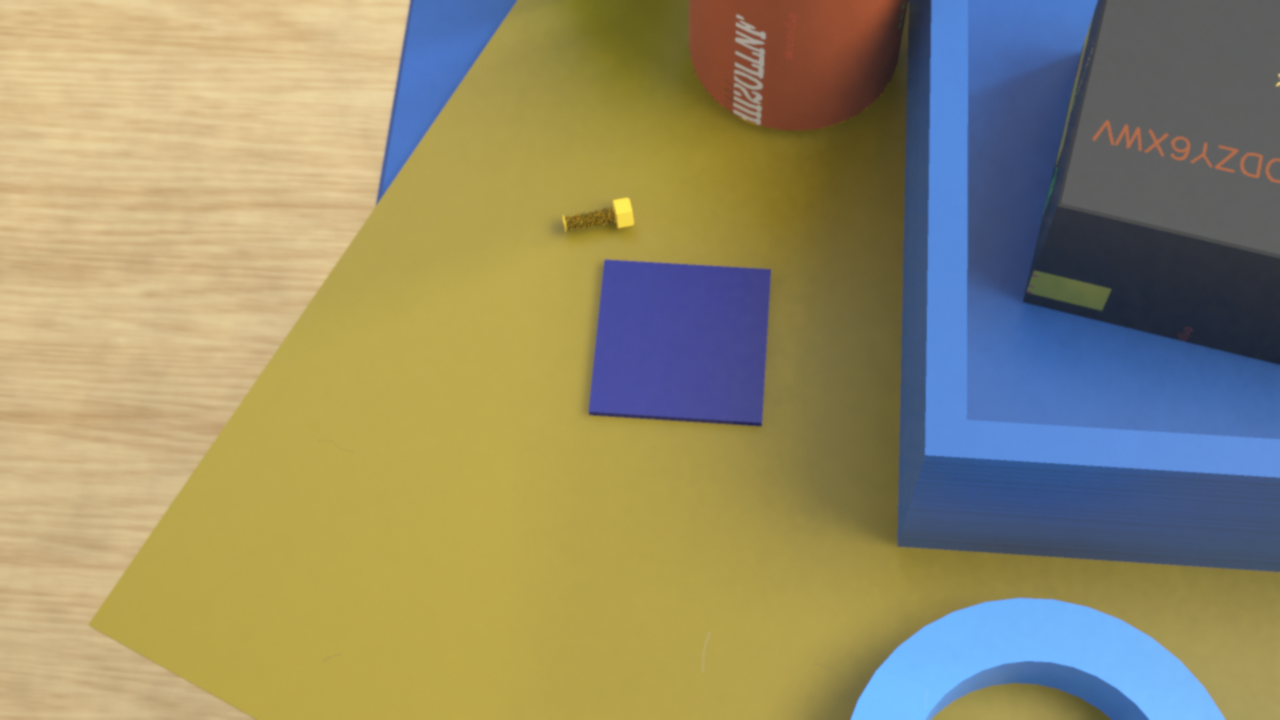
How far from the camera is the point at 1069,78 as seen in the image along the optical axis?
24.40 inches

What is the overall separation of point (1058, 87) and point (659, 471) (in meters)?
0.198

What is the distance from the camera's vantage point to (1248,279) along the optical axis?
0.531 meters

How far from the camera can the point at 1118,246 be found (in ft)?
1.757

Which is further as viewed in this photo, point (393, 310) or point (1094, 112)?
point (393, 310)

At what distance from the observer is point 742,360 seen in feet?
1.893

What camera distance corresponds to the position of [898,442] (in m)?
0.567

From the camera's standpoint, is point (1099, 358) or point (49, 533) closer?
point (1099, 358)

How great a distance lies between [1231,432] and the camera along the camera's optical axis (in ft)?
1.842

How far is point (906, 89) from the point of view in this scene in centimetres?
62.3

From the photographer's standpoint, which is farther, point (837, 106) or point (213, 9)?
point (213, 9)

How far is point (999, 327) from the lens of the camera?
580 millimetres

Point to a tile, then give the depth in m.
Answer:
[681,343], 0.580 m

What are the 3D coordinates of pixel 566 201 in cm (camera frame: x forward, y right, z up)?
(60.8, -2.5, 5.4)

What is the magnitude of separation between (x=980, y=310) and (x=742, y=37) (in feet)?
0.387

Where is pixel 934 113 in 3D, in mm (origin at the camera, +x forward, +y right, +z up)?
(531, 88, 73)

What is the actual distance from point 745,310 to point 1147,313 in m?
0.128

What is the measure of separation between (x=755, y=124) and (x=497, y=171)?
0.297 ft
